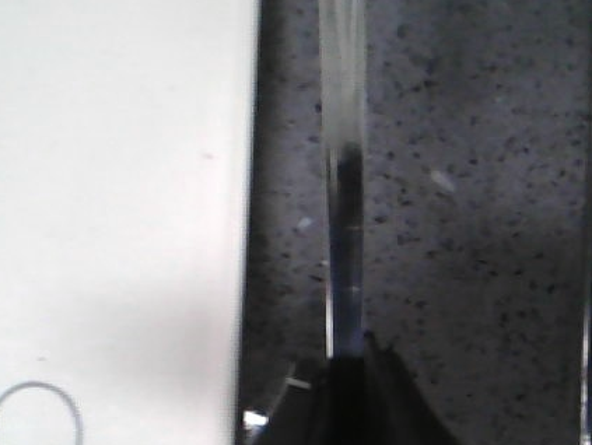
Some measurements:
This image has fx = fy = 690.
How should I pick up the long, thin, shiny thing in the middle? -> Gently, gripping across its narrow width
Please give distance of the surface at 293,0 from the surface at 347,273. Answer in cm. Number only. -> 8.7
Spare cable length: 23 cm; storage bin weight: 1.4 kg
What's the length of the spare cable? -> 23 cm
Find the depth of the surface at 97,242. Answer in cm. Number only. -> 17.9
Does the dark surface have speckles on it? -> Yes, it is dotted with dark and light specks.
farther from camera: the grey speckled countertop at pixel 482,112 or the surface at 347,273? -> grey speckled countertop at pixel 482,112
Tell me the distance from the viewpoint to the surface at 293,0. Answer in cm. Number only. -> 17.9
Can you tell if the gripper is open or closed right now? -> No, the gripper's jaws can't be made out clearly enough to tell.
